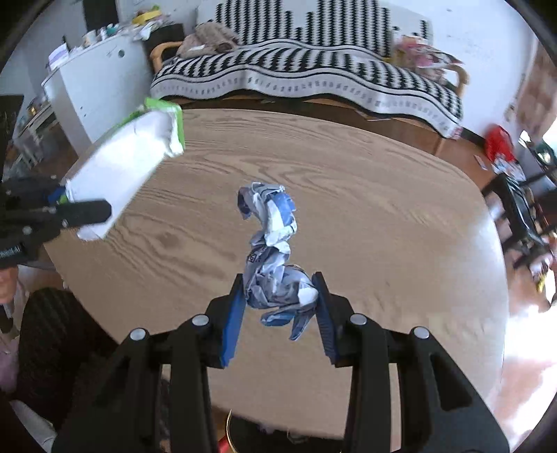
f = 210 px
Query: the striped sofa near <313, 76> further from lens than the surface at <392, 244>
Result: Yes
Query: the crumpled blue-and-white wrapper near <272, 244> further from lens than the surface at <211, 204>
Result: No
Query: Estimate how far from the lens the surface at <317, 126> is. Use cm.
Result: 43.1 centimetres
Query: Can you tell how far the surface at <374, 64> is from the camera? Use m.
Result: 0.711 metres
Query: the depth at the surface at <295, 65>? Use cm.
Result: 74.4 centimetres
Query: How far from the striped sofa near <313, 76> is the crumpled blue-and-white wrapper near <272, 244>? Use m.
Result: 0.946 metres
